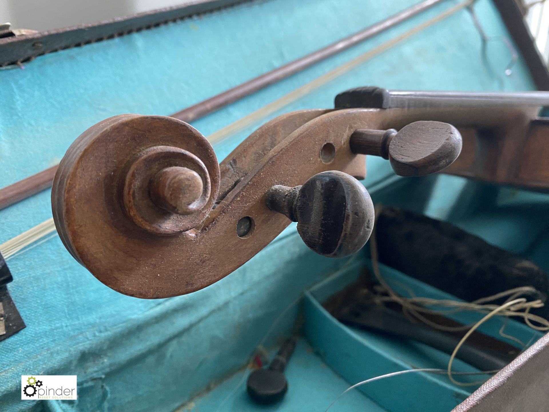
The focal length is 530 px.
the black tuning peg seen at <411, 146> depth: 17.3cm
